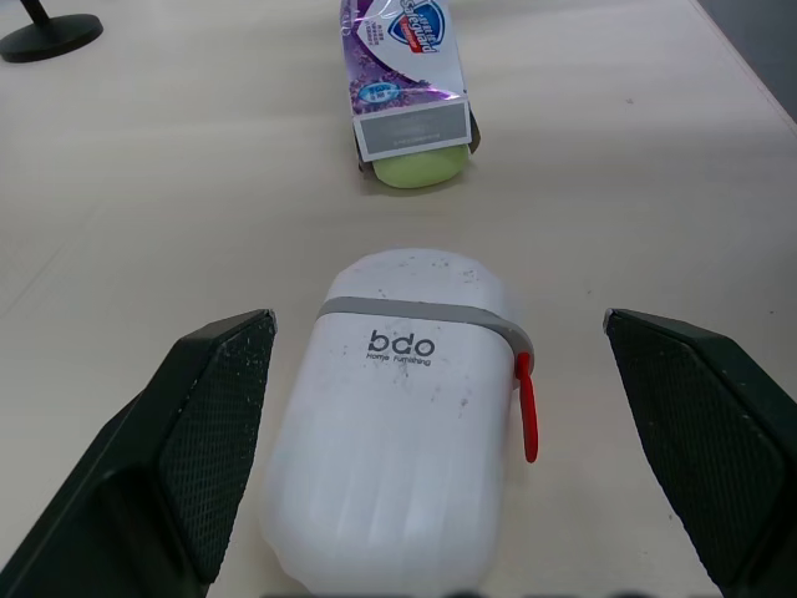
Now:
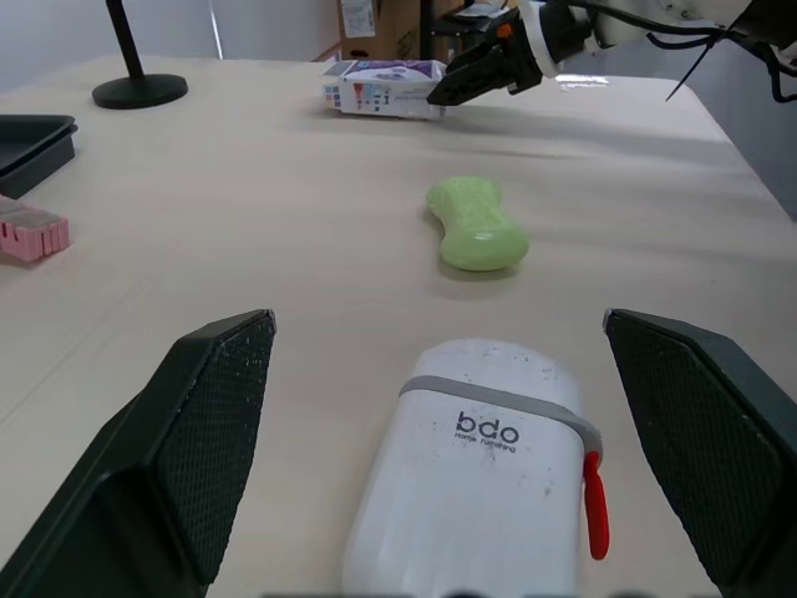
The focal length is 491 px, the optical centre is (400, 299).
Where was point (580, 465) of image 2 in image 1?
[508, 370]
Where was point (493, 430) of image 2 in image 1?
[407, 345]
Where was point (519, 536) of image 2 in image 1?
[434, 453]
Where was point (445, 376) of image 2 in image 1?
[358, 295]
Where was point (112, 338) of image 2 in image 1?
[37, 307]
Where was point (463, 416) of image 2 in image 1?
[376, 335]
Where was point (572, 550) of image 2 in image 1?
[493, 459]
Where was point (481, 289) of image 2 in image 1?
[419, 199]
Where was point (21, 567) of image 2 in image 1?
on the gripper
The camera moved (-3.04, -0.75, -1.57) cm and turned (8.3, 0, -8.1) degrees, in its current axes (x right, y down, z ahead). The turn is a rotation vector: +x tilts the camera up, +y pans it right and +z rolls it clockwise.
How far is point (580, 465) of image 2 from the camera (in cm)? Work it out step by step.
Same point in image 1: (508, 370)
Lens distortion: small
With the camera's turn undone = (508, 370) rotated by (-8.3, 0, 8.1) degrees = (495, 460)
Disparity in x = 495 − 580 = -85 px
Pixels from centre = 495 − 400 = 95 px
Depth = (focal length × move right − pixels from centre × move ahead) ÷ disparity = (491 × (-3.04) − 95 × (-1.57)) ÷ (-85) = (-1492.64 − (-149.15)) ÷ (-85) = -1343.49 ÷ (-85) = 15.8 cm
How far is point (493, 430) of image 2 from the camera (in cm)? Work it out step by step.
Same point in image 1: (407, 345)
Lens distortion: small
With the camera's turn undone = (407, 345) rotated by (-8.3, 0, 8.1) degrees = (395, 419)
Disparity in x = 395 − 493 = -98 px
Pixels from centre = 395 − 400 = -5 px
Depth = (focal length × move right − pixels from centre × move ahead) ÷ disparity = (491 × (-3.04) − (-5) × (-1.57)) ÷ (-98) = (-1492.64 − 7.85) ÷ (-98) = -1500.49 ÷ (-98) = 15.3 cm
